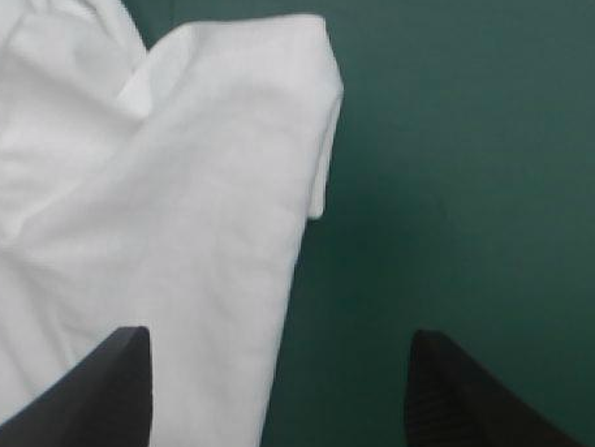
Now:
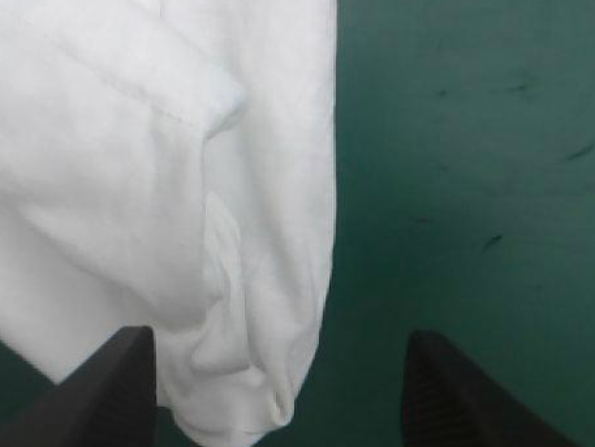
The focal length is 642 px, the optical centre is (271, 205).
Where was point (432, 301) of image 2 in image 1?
out of view
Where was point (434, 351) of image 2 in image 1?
on the gripper
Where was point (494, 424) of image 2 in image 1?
on the gripper
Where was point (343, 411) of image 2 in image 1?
out of view
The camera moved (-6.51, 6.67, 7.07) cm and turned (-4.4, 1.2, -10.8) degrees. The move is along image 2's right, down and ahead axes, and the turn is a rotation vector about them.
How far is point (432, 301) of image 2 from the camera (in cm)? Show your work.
Match in image 1: out of view, so can't triangulate
Depth by eye ~ 17.6 cm
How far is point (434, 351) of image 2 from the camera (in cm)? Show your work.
Match in image 1: it moves with the camera, so can't triangulate
Depth by eye ~ 10.7 cm
